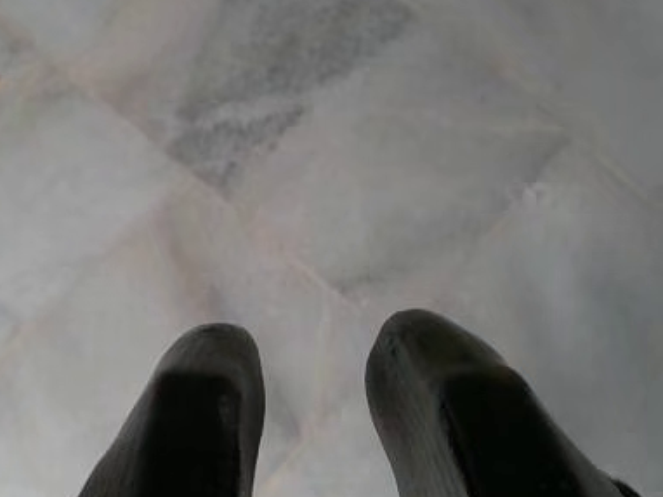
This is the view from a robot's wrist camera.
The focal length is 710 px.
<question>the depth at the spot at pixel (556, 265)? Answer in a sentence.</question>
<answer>The range from the camera to the spot at pixel (556, 265) is 663mm.</answer>
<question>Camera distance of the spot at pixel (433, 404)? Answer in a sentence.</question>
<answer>Seen from the camera, the spot at pixel (433, 404) lies at a depth of 73mm.</answer>
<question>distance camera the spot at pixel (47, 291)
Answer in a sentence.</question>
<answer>The spot at pixel (47, 291) appears at a camera distance of 701mm.</answer>
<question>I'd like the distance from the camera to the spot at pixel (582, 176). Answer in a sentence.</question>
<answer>The range from the camera to the spot at pixel (582, 176) is 671mm.</answer>
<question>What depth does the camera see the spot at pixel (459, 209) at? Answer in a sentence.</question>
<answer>In camera coordinates, the spot at pixel (459, 209) has a depth of 675mm.</answer>
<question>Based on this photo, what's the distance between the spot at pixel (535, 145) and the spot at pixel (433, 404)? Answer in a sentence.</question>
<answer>Between the spot at pixel (535, 145) and the spot at pixel (433, 404), the distance is 639mm.</answer>
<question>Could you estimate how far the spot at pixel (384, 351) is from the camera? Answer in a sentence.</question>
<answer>The z-distance from the camera to the spot at pixel (384, 351) is 96mm.</answer>
